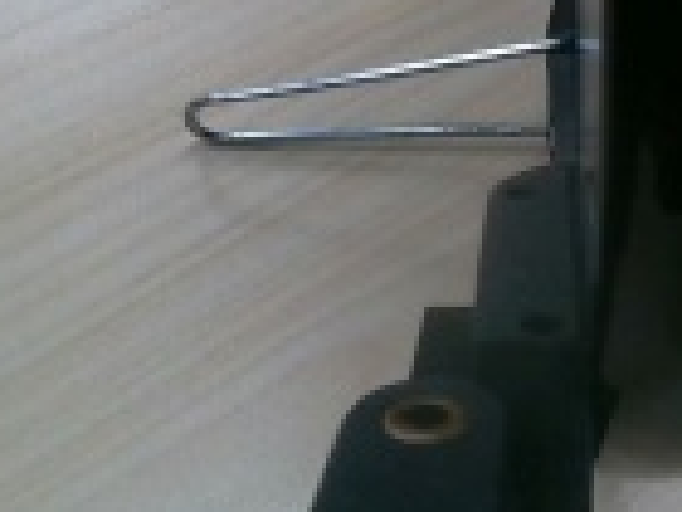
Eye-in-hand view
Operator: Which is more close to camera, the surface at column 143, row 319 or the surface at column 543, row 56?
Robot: the surface at column 143, row 319
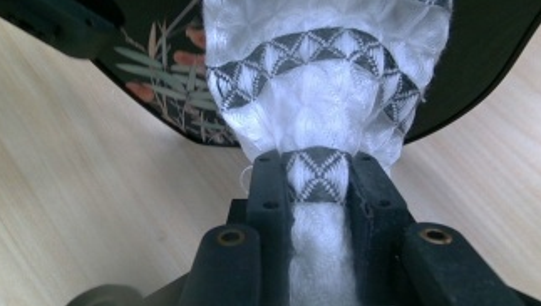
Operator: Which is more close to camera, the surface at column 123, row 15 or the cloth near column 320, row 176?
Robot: the cloth near column 320, row 176
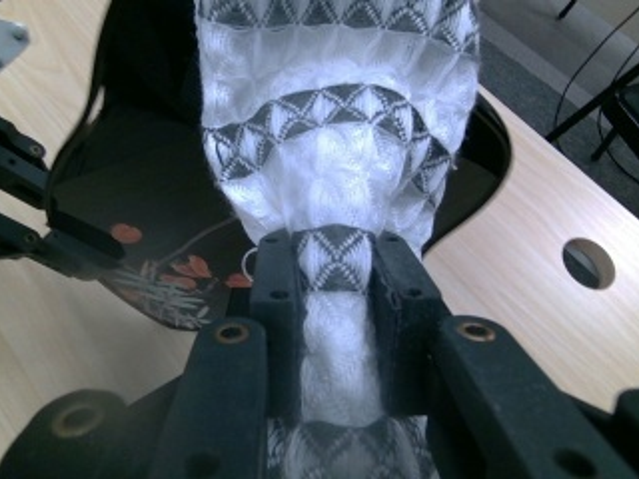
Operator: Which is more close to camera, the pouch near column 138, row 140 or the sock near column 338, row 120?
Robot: the sock
